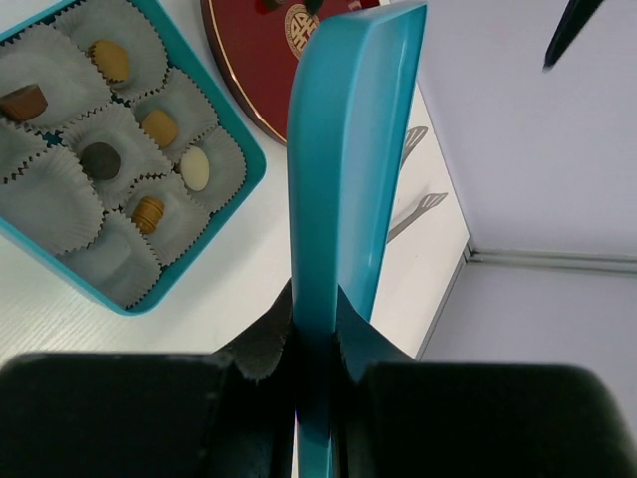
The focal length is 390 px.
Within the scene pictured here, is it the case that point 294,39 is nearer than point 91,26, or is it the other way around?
point 91,26

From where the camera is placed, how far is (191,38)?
0.36 meters

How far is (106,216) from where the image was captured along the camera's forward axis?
0.29m

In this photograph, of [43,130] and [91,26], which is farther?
[91,26]

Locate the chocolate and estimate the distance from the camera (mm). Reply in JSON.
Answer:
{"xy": [157, 125], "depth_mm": 331}

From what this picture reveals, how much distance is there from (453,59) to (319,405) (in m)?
0.67

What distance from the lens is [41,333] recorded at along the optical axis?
0.28m

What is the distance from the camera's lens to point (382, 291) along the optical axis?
61.9 cm

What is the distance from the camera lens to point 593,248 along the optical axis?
76.8 cm

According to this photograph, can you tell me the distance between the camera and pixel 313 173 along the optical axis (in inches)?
3.05

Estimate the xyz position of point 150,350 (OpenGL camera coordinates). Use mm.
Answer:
(-151, -100, -346)

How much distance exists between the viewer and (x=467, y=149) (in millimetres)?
752

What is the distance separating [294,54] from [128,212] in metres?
0.27

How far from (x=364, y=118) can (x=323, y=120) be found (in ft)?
0.34

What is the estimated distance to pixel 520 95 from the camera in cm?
63.0

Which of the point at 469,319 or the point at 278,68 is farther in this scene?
the point at 469,319

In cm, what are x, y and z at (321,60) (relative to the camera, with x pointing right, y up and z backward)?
(0.0, 3.4, -7.5)

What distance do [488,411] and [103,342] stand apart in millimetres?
351

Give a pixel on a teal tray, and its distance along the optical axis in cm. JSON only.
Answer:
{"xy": [250, 164], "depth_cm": 37.3}
